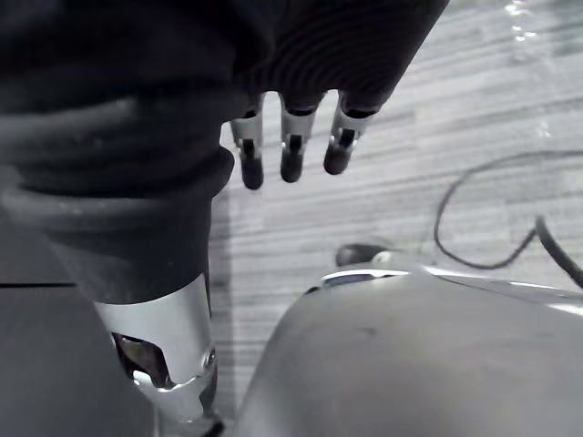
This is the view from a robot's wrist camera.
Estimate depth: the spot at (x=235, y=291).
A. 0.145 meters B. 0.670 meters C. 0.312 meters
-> B
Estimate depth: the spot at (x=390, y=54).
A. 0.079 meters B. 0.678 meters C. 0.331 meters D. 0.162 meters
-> A
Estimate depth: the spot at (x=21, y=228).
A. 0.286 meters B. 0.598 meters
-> A
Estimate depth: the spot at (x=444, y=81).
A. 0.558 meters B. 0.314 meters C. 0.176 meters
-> A
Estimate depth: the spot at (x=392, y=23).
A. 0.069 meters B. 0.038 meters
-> A
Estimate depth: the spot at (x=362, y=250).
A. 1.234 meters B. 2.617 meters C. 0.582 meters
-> C
